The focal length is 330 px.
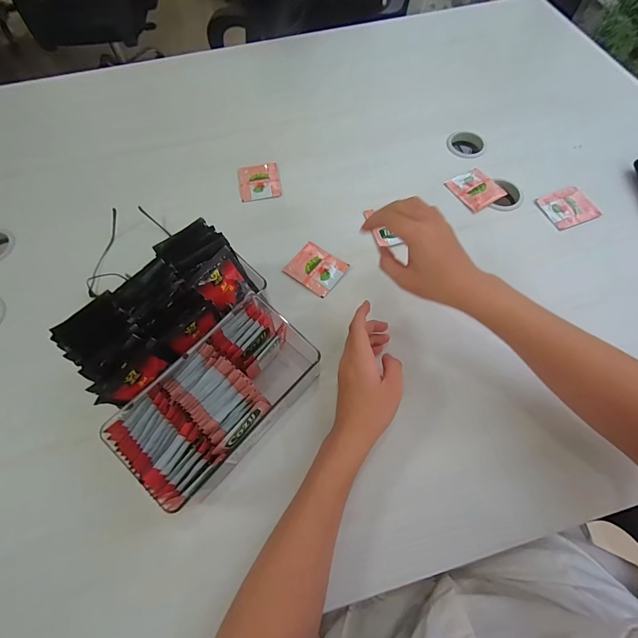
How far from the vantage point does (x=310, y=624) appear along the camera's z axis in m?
0.292

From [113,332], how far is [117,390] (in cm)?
5.9

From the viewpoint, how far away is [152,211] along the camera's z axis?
20.32 inches

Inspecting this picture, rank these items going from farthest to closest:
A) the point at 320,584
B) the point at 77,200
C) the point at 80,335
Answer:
the point at 77,200
the point at 80,335
the point at 320,584

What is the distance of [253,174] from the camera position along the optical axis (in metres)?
0.561

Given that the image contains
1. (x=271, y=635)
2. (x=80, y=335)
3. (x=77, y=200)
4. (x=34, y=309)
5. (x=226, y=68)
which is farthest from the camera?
(x=226, y=68)

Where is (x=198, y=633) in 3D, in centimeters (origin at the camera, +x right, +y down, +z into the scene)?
(-11.6, 30.1, 31.9)

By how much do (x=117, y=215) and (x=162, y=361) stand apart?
0.289 metres

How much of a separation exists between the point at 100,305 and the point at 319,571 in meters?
0.338

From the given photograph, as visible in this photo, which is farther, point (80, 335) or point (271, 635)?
point (80, 335)

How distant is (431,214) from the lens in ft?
1.131

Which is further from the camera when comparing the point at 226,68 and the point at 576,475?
the point at 226,68

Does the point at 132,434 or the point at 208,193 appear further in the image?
the point at 208,193

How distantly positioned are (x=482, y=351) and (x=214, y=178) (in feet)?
1.604

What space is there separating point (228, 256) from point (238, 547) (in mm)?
328

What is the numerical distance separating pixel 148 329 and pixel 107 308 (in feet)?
0.154

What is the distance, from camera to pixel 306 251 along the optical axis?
1.625ft

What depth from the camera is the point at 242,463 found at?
15.56 inches

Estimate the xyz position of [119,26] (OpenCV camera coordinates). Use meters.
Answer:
(-0.866, -1.268, 1.442)

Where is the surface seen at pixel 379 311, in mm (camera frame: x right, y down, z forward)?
(81, -10, 446)

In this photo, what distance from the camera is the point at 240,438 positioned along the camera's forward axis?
0.335 metres

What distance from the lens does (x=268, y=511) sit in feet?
1.262

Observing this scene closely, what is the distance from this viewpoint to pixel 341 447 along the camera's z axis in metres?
0.330
